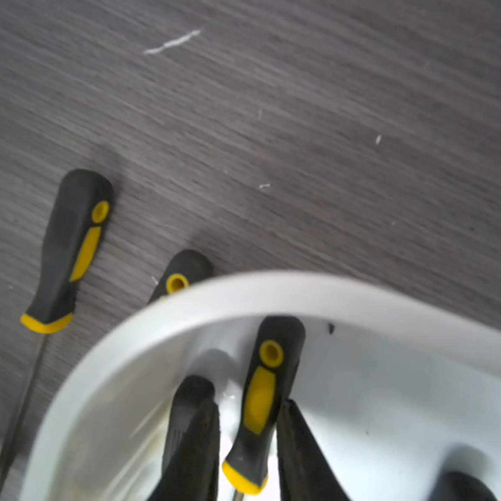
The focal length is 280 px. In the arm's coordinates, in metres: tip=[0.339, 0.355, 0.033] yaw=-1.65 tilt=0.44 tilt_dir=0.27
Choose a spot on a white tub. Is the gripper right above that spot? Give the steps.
White tub: pixel (422, 393)
Spot straight below the gripper: (255, 412)
Gap right in the picture ≈ 0.060 m
Gap up in the picture ≈ 0.003 m
Picture right, in the arm's axes = (cos(yaw), sin(yaw)) = (cos(-1.65), sin(-1.65)) = (-0.079, -0.997)
Picture up, in the arm's axes = (-sin(yaw), cos(yaw)) = (0.997, -0.079)
Move = gap right * picture right + gap up * picture up = 0.060 * (-0.079, -0.997) + 0.003 * (0.997, -0.079) = (-0.002, -0.060) m
Goal = tip + move = (0.339, 0.355) + (-0.002, -0.060) = (0.337, 0.295) m
Length of the move = sqrt((-0.002)^2 + (-0.060)^2) = 0.060 m
Lined up (within 0.02 m)? 0.060 >= 0.02, so no
